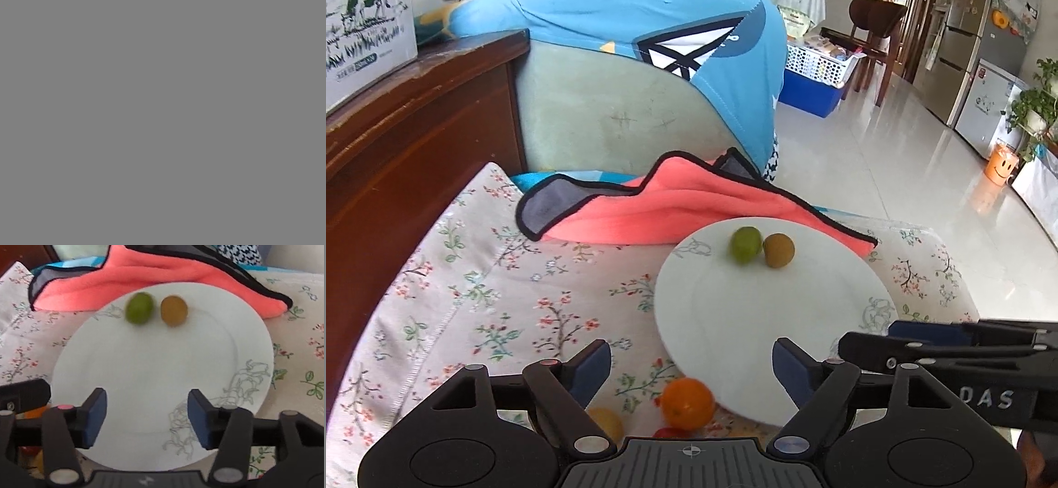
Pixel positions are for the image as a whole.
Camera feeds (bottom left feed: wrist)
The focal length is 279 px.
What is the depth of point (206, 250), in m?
0.344
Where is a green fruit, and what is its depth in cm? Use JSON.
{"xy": [139, 308], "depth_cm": 27.7}
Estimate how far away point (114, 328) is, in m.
0.297
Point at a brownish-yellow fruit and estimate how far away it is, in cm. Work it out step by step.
Location: (174, 311)
Edge pixels: (174, 295), (174, 327)
Apparent span = 327 - 295 = 32 px
Actual span ≈ 3.2 cm
Distance = focal length × actual span / apparent span = 279 × 3.2 / 32 = 27.9 cm
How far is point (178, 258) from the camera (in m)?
0.309
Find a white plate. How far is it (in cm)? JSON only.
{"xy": [149, 369], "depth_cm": 25.0}
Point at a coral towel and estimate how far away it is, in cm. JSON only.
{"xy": [157, 276], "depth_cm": 31.7}
